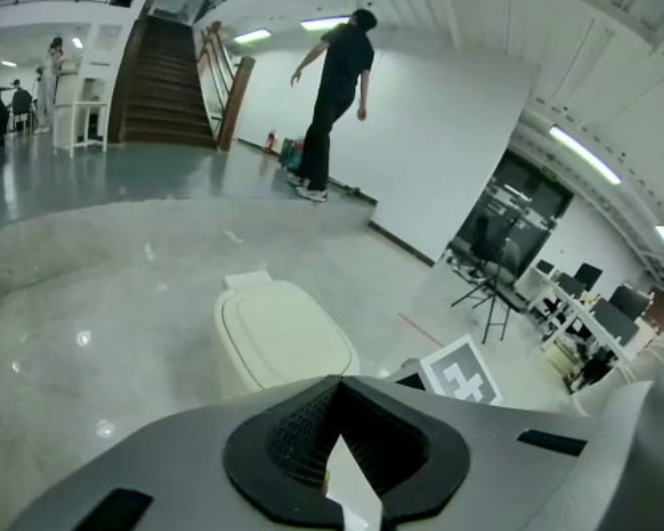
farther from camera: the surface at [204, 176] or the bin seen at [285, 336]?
the surface at [204, 176]
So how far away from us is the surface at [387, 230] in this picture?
roughly 2.63 m
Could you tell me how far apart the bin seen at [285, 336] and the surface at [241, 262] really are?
roughly 0.85 m
